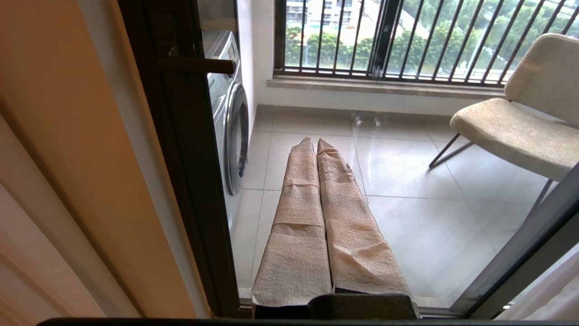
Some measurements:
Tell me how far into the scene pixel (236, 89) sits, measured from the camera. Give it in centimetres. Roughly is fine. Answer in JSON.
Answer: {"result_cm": 118}
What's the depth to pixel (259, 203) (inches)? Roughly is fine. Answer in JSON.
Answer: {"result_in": 64}
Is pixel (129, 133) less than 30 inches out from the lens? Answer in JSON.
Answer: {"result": true}
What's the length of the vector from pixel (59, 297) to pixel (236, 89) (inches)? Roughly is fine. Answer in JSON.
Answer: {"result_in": 34}
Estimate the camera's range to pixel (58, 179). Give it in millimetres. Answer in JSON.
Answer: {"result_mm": 584}
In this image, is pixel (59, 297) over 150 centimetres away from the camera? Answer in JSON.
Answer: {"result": false}
